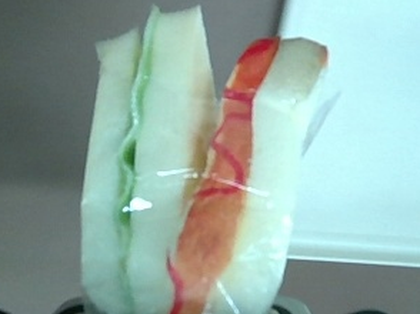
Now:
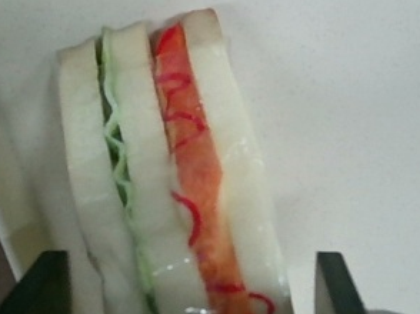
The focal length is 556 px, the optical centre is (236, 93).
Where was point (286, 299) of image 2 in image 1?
moved
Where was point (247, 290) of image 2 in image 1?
moved
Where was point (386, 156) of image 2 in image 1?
out of view
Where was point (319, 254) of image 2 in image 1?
on the gripper
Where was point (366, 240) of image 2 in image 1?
out of view
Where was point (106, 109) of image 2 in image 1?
moved
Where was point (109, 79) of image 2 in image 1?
moved
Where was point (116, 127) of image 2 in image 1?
moved
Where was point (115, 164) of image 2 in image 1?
moved
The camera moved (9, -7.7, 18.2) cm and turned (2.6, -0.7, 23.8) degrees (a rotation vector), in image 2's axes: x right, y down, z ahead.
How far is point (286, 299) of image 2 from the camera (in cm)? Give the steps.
Match in image 1: it moved, so can't triangulate
Estimated depth ≈ 13.0 cm
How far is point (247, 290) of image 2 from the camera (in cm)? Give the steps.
Match in image 1: it moved, so can't triangulate
Estimated depth ≈ 12.7 cm
